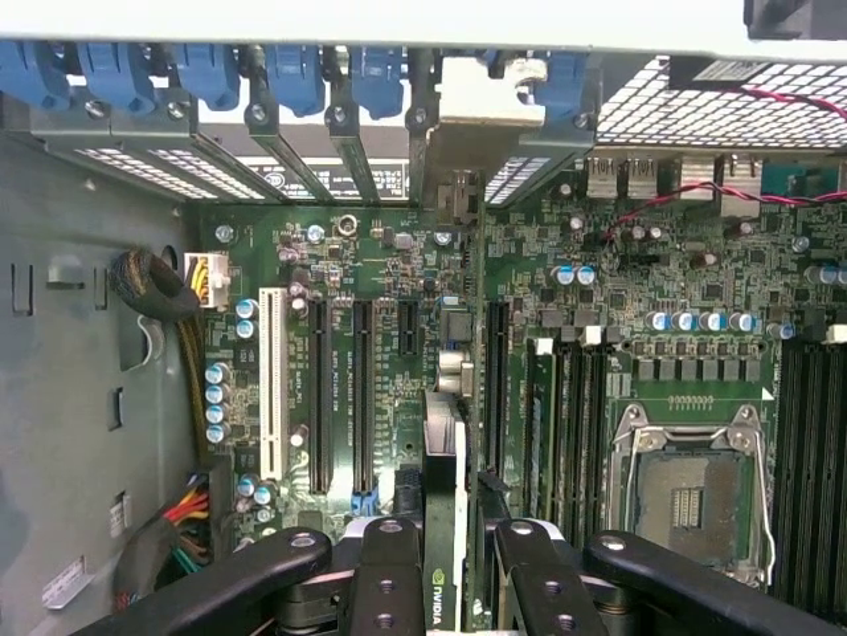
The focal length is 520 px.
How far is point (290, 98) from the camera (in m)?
0.121
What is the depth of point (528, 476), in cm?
24.8
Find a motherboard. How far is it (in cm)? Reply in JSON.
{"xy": [616, 357], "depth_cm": 24.6}
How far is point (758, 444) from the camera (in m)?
0.249
